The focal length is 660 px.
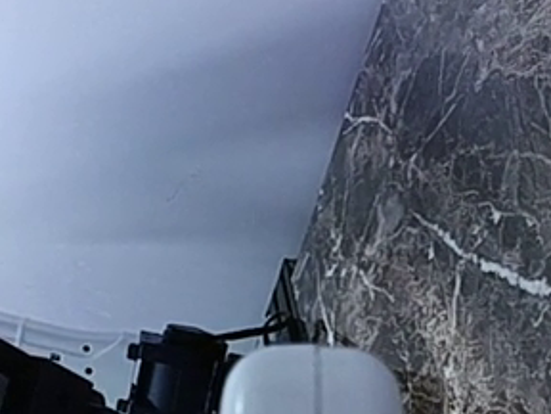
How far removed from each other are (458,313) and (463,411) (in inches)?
2.11

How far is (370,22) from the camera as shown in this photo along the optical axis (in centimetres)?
65.9

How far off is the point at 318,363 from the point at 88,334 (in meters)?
0.49

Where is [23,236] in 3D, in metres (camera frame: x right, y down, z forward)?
(-0.293, 0.031, 0.726)

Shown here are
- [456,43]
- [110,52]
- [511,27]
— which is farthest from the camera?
[110,52]

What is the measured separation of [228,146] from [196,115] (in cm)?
4.8

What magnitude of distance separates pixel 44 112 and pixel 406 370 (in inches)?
19.38

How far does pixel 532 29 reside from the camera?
31.5cm

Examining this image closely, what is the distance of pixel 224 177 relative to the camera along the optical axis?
2.345 feet

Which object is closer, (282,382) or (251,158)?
(282,382)

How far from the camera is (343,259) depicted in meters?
0.55

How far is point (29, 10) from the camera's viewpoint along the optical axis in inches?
25.15

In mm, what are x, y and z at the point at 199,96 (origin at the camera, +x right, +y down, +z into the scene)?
(-80, -116, 683)

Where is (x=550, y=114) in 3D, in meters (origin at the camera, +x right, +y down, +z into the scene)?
(0.127, -0.044, 0.284)

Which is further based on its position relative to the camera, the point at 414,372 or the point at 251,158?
the point at 251,158

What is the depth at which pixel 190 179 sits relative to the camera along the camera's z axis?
2.344 feet

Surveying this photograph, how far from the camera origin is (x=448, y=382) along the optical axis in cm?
31.6

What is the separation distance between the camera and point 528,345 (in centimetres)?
25.5

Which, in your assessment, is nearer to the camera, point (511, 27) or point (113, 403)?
point (511, 27)

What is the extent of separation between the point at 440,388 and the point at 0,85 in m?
0.56

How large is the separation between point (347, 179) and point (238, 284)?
0.23 m

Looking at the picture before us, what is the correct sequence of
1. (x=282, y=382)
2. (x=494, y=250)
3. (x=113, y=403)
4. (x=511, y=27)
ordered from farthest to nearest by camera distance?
(x=113, y=403) → (x=511, y=27) → (x=494, y=250) → (x=282, y=382)

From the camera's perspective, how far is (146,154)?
701 mm
